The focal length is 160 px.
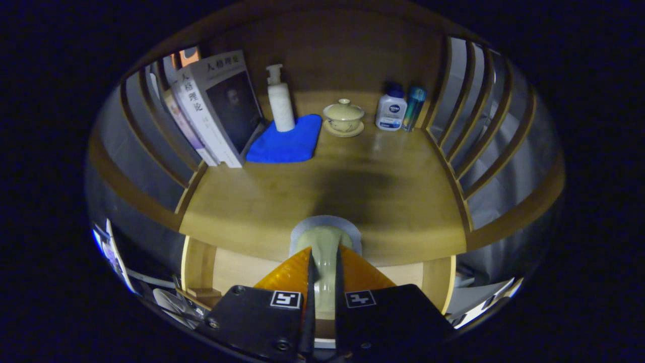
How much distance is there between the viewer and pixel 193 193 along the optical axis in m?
0.26

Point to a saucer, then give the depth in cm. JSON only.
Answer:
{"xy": [342, 134], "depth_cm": 32.6}

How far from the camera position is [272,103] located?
0.941 ft

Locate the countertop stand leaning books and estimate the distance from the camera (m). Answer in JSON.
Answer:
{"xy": [214, 108], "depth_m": 0.181}

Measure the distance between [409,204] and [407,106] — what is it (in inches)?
10.08

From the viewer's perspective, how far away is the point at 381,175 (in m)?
0.28

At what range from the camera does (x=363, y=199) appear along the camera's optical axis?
0.25 meters

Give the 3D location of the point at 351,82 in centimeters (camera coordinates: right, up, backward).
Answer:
(5.2, 24.7, -27.7)

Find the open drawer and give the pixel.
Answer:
(237, 269)

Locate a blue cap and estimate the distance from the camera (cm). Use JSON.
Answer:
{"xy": [395, 90], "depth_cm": 25.8}

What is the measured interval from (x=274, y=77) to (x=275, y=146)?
0.17 meters

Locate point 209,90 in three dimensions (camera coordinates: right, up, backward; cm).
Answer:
(-17.9, 16.3, -15.2)

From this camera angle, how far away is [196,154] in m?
0.26

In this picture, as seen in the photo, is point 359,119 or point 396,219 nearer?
point 396,219

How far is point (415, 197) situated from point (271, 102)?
350mm

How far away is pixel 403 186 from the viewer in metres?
0.26

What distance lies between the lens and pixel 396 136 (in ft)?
1.13

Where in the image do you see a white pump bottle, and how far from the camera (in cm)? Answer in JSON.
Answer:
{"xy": [280, 101], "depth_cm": 28.3}

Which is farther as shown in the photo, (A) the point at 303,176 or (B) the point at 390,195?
(A) the point at 303,176

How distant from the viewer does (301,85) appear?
0.29 m

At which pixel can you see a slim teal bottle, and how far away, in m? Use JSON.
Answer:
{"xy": [414, 107], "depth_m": 0.290}

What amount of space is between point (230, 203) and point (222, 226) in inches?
1.97

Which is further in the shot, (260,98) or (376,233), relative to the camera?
(260,98)
